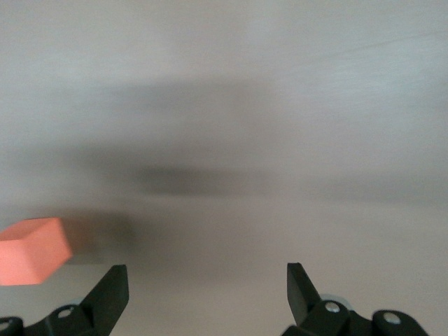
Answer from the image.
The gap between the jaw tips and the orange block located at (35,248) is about 0.27 m.
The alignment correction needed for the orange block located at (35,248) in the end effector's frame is 0.21 m to the left and 0.05 m down.
